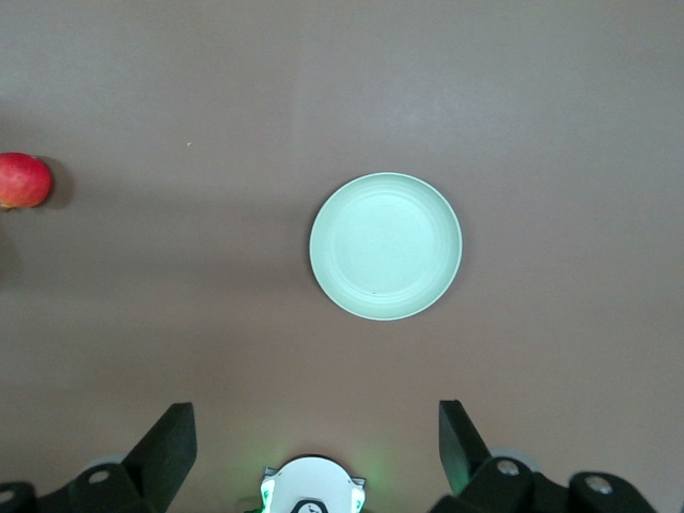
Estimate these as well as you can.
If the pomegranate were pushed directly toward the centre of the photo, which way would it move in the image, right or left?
right
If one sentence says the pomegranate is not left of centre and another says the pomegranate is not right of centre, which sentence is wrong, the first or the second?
the first
